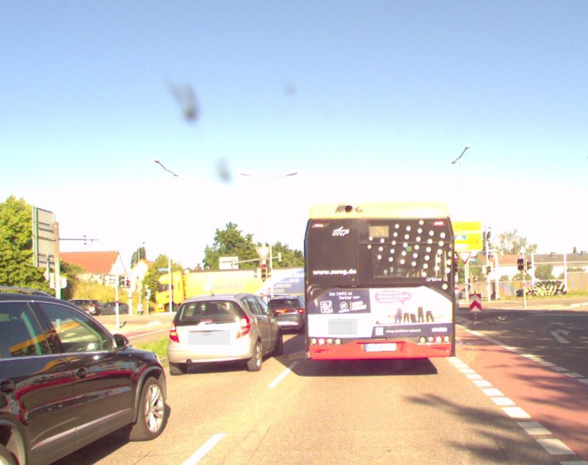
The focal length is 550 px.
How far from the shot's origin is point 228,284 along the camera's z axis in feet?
171

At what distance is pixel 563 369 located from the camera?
30.5 ft

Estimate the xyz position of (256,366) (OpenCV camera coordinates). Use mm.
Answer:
(-660, 2631, 10850)

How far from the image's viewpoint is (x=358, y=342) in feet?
29.5

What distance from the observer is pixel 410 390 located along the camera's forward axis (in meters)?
7.86

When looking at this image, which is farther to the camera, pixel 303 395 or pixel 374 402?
pixel 374 402

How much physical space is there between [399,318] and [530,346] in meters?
6.21

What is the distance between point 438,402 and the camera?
6.95m

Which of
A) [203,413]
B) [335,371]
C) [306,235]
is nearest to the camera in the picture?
[203,413]

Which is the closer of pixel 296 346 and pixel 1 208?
pixel 296 346

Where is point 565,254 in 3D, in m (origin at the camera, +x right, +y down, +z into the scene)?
(32.34, 2.41, 60.83)

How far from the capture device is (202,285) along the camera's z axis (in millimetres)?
52310

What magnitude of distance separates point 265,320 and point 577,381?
633 cm

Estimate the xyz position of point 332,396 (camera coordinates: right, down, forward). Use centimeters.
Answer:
(59, 230, 755)

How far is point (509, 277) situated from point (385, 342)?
58.2 meters

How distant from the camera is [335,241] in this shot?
30.2 feet

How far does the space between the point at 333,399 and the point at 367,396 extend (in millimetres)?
480

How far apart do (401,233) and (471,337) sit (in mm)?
8273

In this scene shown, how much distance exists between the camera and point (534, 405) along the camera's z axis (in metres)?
6.48

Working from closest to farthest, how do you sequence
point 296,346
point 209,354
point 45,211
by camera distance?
point 209,354, point 296,346, point 45,211

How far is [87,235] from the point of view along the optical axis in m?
40.1

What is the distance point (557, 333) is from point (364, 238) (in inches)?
428

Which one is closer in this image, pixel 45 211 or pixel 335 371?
pixel 335 371
